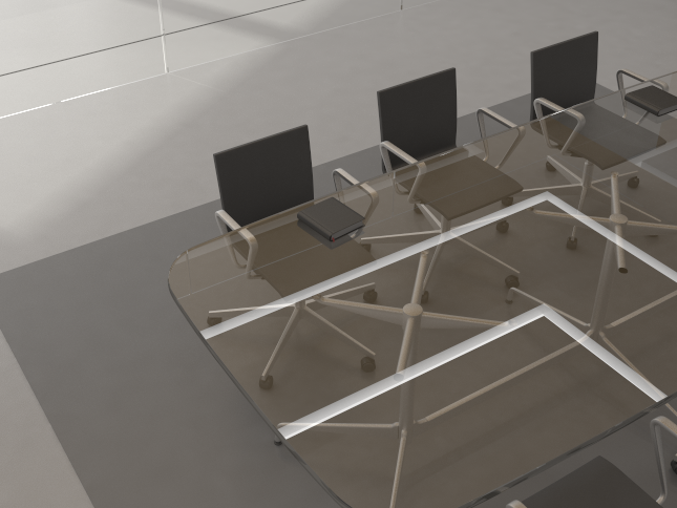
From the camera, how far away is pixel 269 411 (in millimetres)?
2553

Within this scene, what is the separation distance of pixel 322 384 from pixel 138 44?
3.67m

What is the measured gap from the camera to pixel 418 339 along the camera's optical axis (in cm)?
279

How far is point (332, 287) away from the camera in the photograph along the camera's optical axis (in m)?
2.99

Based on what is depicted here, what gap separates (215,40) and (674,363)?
408cm

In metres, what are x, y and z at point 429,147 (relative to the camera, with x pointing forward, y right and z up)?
(4.21, 0.41, 0.48)

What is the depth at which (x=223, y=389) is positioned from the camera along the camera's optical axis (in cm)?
363

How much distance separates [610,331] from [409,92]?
158 centimetres

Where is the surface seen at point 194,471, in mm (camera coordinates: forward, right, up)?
(3305, -507, -765)

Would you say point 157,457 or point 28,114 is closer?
point 157,457

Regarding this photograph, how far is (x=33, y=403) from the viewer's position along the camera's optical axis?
356 cm

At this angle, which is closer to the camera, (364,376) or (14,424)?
(364,376)

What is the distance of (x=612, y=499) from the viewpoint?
271 cm

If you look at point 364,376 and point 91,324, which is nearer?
point 364,376

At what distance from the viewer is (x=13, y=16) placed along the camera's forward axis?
16.9 feet

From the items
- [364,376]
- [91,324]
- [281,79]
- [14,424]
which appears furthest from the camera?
[281,79]

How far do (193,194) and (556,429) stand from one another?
2.71m

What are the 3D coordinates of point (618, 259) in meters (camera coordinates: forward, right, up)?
(3.12, 0.92, -0.02)

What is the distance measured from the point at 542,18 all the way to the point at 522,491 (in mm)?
4256

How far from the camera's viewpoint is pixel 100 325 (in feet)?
12.9

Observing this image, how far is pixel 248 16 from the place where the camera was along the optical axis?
6.03m

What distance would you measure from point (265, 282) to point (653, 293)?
48.0 inches

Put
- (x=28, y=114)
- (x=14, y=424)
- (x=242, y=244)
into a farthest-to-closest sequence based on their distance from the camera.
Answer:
(x=28, y=114), (x=14, y=424), (x=242, y=244)
